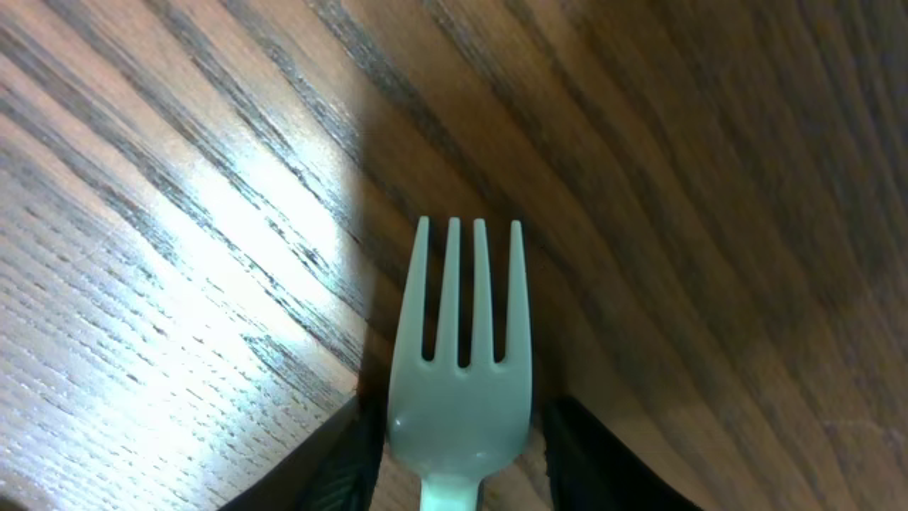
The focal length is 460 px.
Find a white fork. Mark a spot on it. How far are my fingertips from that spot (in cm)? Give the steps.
Where the fingertips would meet: pixel (453, 419), depth ≈ 9.5 cm
White fork: pixel (458, 406), depth ≈ 8.2 cm
Forward = object depth - fingertip depth = 8.2 - 9.5 = -1.3 cm
Right of the fingertips ≈ 0.1 cm
Down from the fingertips ≈ -0.7 cm
Total distance = sqrt(forward^2 + right^2 + down^2) = sqrt((-1.3)^2 + 0.1^2 + (-0.7)^2) = 1.5 cm
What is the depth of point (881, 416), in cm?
10.4
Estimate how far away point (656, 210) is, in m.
0.08
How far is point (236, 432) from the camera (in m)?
0.10
